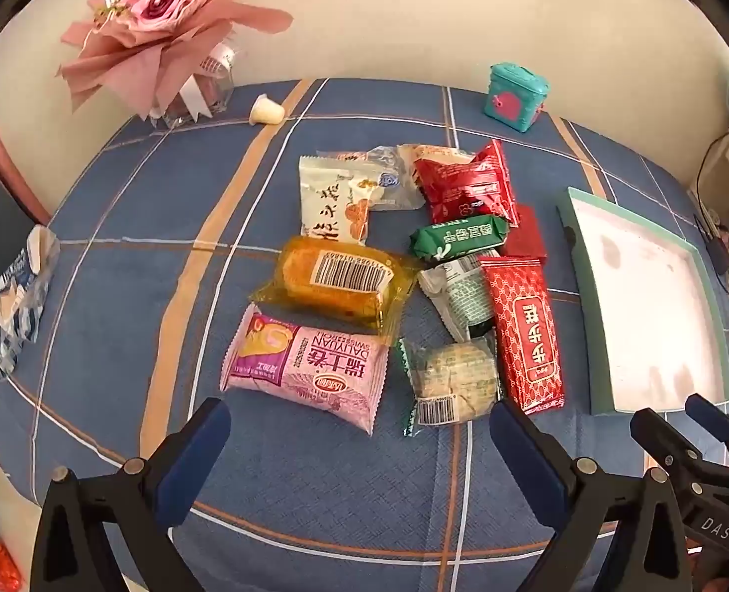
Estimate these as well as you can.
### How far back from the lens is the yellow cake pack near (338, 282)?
Roughly 18.6 cm.

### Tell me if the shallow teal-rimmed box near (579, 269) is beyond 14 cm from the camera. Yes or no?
Yes.

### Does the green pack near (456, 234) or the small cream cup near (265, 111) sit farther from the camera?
The small cream cup.

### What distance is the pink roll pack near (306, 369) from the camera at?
Roughly 17.1 cm.

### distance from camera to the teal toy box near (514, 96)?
Roughly 31.4 cm.

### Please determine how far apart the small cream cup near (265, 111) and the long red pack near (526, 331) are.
Roughly 37.9 cm.

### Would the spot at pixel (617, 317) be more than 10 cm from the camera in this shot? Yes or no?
Yes.

